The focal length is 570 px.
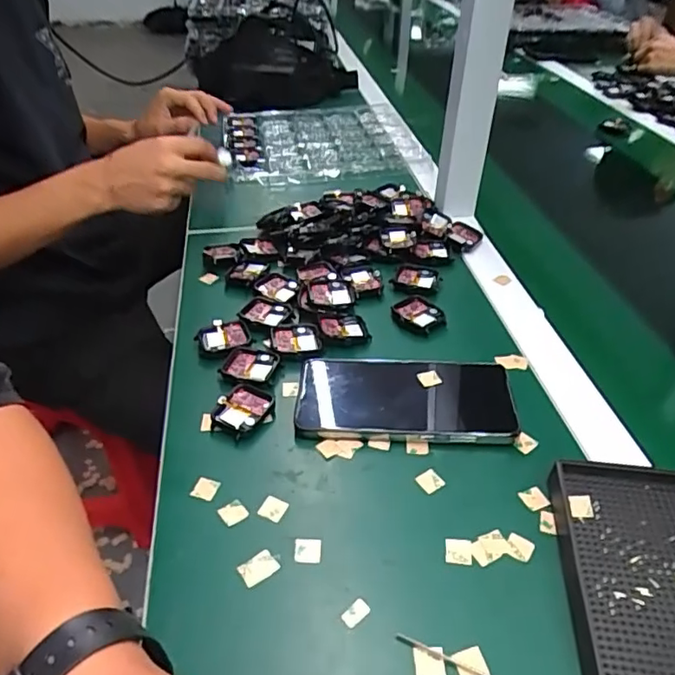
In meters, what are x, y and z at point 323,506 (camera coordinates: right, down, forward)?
(-0.009, 0.111, 0.374)

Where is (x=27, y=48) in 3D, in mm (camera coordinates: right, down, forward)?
(-400, -372, 731)

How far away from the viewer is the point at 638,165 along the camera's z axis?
4.568ft

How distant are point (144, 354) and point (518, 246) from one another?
53.9 centimetres

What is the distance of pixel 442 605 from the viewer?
32.3 centimetres

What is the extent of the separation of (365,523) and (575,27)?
58.69 inches

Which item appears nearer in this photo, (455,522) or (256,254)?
(455,522)

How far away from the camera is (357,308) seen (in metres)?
0.532

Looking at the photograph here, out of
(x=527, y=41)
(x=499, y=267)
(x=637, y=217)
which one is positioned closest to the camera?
(x=499, y=267)

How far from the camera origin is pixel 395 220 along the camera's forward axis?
25.20 inches

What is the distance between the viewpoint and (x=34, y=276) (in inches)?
28.01

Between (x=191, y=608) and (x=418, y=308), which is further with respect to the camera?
(x=418, y=308)

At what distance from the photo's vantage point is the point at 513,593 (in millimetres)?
330

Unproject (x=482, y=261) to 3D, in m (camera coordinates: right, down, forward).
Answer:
(0.153, -0.081, 0.603)

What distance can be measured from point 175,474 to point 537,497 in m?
0.246

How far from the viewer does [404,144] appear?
0.856 meters

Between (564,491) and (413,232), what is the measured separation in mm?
333

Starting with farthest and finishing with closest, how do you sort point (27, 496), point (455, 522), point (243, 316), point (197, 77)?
point (197, 77) > point (243, 316) > point (455, 522) > point (27, 496)

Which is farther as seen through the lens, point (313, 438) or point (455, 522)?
point (313, 438)

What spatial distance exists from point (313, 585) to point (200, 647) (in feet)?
0.227

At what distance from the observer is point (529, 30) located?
4.447 ft

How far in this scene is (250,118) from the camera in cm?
90.1

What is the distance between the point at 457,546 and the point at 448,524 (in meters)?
0.015
